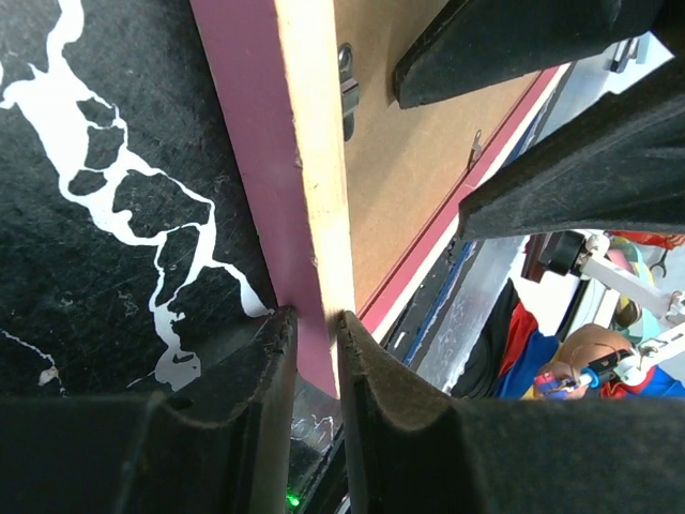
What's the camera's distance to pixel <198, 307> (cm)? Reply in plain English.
In camera coordinates, pixel <198, 307> has a depth of 11.5 cm.
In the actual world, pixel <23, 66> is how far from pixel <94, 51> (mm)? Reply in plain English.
Taking depth into account, pixel <23, 66> and pixel <94, 51> are 11 mm apart.
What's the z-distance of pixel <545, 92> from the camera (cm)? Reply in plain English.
Measured from the camera, pixel <545, 92> is 29.5 cm away.
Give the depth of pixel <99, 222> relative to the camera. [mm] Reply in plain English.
Pixel <99, 222> appears at a camera distance of 81 mm.
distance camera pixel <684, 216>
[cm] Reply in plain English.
The range from the camera to pixel <684, 216> is 10.9 cm.
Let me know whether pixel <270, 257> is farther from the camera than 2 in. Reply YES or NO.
YES
